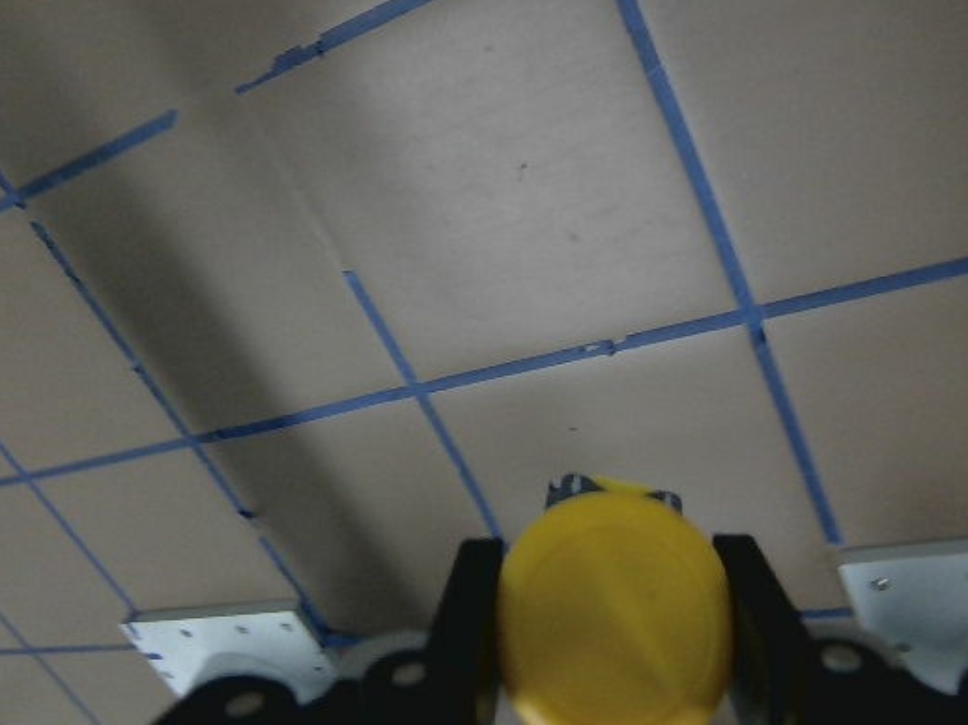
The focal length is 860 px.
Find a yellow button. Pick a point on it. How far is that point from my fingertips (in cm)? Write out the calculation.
Where the fingertips would meet: at (605, 595), depth: about 16.0 cm
Yellow button: at (613, 585), depth: about 14.2 cm
Ahead = object depth - fingertip depth = 14.2 - 16.0 = -1.8 cm
Right of the fingertips: about 0.0 cm
Down from the fingertips: about -0.8 cm
Straight-line distance = sqrt(ahead^2 + right^2 + down^2) = sqrt((-1.8)^2 + 0.0^2 + (-0.8)^2) = 2.0 cm
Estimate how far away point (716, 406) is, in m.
0.553
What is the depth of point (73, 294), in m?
0.680
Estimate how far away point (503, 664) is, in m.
0.141
